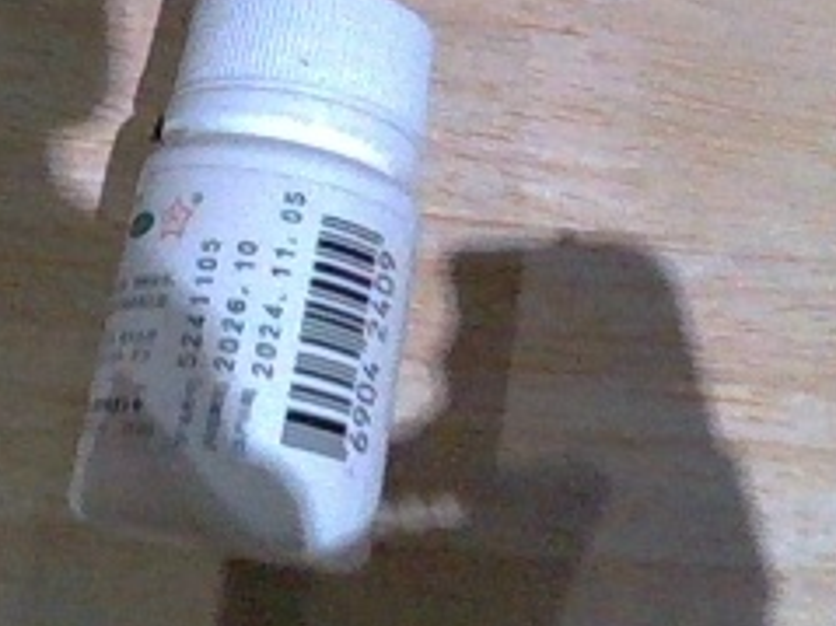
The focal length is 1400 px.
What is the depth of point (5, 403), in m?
0.147
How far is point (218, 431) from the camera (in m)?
0.124
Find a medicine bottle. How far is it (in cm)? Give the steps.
Pixel: (264, 271)
Edges: (129, 236), (406, 292)
Size in the image = sqrt((406 - 129)^2 + (292 - 236)^2) = 283 px
Actual size: about 2.7 cm
Depth = focal length * actual size / size in the image = 1400 * 2.7 / 283 = 13.4 cm
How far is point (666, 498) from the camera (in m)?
0.159
